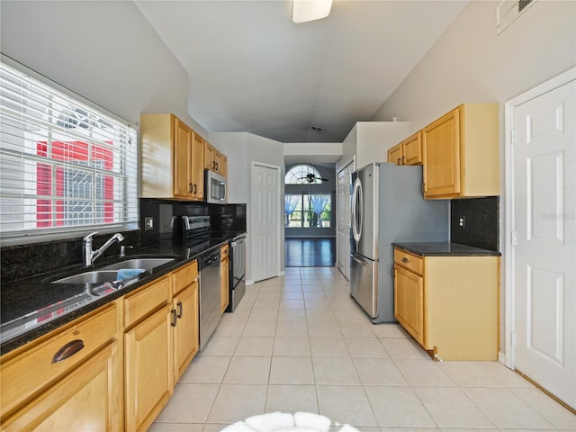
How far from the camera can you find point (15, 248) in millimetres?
1291

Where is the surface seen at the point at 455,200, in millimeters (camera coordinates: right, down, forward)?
(1706, -160, 2729)

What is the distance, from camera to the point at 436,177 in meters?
2.50

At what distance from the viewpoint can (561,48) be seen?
1.64m

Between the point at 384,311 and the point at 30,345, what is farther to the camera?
the point at 384,311

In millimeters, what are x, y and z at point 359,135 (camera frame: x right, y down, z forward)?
(1085, -1222, 4070)

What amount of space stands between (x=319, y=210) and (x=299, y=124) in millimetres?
7313

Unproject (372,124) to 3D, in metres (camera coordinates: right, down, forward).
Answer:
(1.27, -1.38, 4.05)

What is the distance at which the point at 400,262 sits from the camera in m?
2.70

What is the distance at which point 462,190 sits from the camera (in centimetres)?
216

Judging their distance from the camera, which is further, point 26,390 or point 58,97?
point 58,97

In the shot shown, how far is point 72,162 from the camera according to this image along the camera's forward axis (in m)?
1.70

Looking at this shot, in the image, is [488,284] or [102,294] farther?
[488,284]

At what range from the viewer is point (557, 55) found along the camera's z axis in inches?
65.7

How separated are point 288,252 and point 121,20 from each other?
22.3 ft

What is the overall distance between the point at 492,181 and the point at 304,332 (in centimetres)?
212

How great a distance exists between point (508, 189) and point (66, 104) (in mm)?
3089

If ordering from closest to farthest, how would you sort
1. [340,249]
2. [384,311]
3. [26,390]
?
[26,390] < [384,311] < [340,249]

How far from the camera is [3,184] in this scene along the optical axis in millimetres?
1256

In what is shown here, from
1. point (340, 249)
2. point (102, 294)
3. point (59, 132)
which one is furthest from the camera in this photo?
point (340, 249)

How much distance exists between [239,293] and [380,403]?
2.21m

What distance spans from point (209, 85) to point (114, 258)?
3.00 m

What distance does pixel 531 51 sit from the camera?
1835 millimetres
